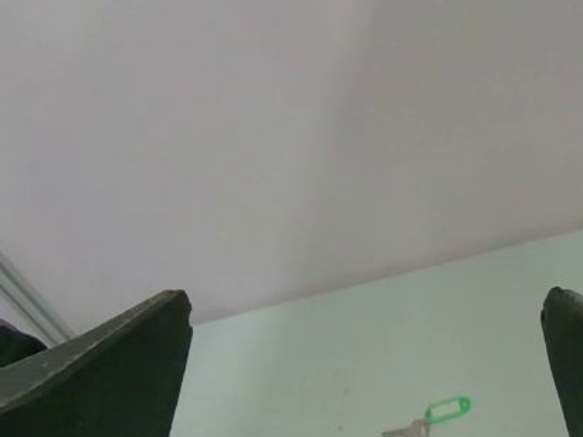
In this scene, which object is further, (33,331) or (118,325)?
(33,331)

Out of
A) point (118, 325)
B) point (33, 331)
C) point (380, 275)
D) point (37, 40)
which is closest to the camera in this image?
point (118, 325)

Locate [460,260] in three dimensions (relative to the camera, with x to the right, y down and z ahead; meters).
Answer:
(0.223, 0.055, 0.780)

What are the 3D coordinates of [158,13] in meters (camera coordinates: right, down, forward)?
(-0.145, -0.228, 0.708)

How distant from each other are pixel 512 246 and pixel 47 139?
62.6cm

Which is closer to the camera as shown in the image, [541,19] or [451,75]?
[541,19]

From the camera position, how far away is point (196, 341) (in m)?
0.94

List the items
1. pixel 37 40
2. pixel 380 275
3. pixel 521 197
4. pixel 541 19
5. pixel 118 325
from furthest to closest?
pixel 380 275 → pixel 37 40 → pixel 521 197 → pixel 541 19 → pixel 118 325

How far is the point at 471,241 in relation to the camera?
2.538 ft

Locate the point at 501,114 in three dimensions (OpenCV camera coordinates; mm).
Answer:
(238, -118, 667)

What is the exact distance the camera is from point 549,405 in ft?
1.78

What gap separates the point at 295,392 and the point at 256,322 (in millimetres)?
183

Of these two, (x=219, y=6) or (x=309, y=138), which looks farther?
(x=309, y=138)

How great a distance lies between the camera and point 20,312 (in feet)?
3.43

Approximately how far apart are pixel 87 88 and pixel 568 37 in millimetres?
566

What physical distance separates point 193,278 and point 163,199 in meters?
0.14

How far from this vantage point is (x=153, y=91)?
2.519ft

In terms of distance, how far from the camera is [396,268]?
0.83 metres

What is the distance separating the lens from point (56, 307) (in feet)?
3.45

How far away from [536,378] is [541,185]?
9.58 inches

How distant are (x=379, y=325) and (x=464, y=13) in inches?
14.99

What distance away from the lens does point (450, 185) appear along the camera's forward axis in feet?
2.41

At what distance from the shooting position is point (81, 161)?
86.0 centimetres
